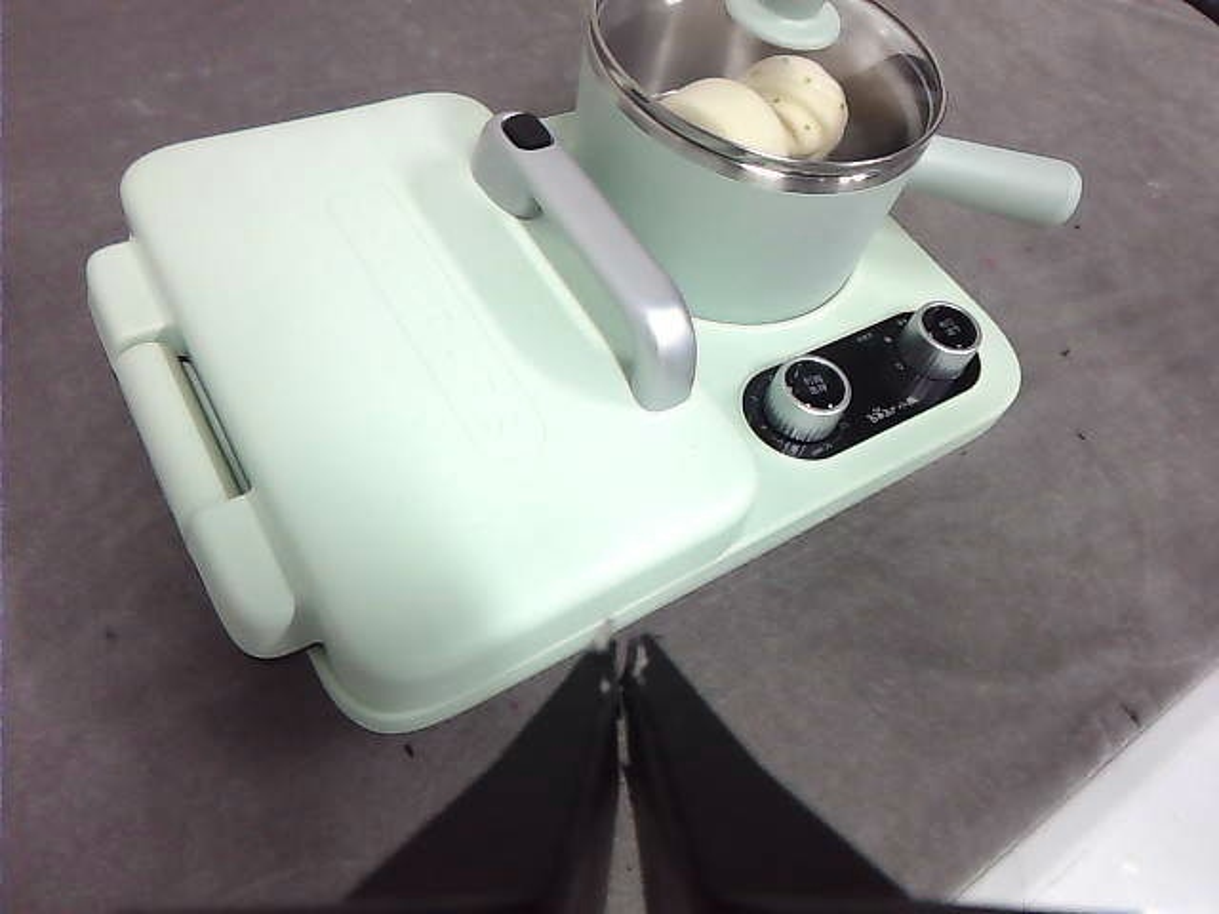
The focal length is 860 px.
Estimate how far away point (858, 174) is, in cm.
33.9
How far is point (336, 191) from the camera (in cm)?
35.9
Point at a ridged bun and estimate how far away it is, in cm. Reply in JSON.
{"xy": [806, 96], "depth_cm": 37.5}
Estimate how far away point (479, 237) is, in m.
0.357
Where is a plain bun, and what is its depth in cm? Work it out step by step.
Position in the image: (724, 111)
Edges: (680, 88), (792, 137)
Span in the image = √((792 − 680)² + (137 − 88)²) = 122 px
Actual span ≈ 5.3 cm
Distance from the camera = focal length × actual span / span in the image = 860 × 5.3 / 122 = 37.4 cm
